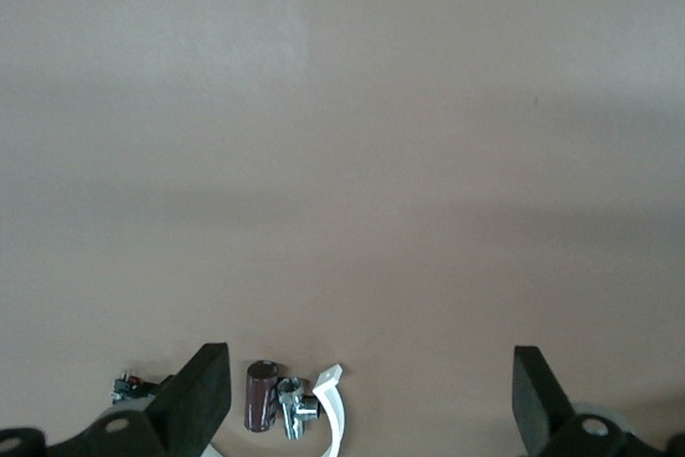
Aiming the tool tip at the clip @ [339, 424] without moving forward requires 5cm left and 19cm down.
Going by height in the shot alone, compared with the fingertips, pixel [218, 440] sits lower.
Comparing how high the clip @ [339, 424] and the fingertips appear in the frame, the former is lower.
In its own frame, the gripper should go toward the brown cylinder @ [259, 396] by 12cm left and 16cm down.
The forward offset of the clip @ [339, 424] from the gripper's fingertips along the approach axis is 28cm.
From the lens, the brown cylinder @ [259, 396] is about 45cm away.
